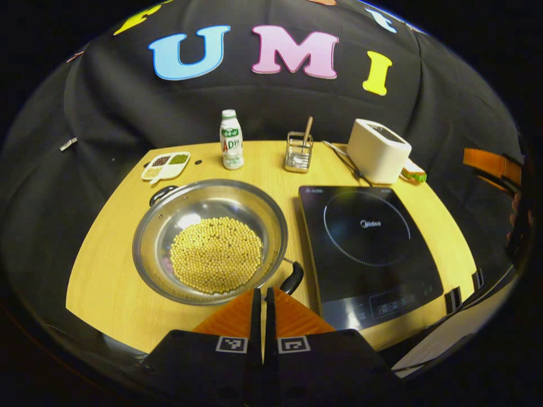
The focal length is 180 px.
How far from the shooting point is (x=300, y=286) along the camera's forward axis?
282 mm

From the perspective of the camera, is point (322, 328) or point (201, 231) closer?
point (322, 328)

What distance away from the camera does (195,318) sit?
0.745 ft

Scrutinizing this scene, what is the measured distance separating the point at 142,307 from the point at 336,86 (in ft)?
3.35

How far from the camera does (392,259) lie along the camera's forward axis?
0.26 meters

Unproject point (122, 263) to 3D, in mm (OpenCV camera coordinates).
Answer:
(-328, 152, 278)

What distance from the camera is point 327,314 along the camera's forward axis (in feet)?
0.68

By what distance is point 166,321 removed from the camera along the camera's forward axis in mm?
210

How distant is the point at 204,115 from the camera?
0.62 meters

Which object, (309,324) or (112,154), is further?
(112,154)

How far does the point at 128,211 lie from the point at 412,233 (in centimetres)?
71.2

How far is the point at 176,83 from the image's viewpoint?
48.1cm

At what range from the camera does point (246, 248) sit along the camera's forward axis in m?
0.33

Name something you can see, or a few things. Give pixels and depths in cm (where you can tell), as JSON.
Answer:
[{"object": "induction cooktop", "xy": [368, 249], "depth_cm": 28.0}, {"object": "pot", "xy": [210, 240], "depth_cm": 33.8}, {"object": "white toaster", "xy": [379, 151], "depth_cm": 42.0}, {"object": "wire holder", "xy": [298, 152]}, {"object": "wooden table", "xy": [108, 282]}, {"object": "bottle", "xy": [231, 140], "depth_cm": 46.1}]

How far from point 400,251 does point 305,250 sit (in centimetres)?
19.4

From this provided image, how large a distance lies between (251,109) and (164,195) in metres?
0.54

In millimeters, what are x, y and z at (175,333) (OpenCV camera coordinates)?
(-47, 74, 58)

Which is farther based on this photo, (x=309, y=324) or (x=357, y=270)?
(x=357, y=270)
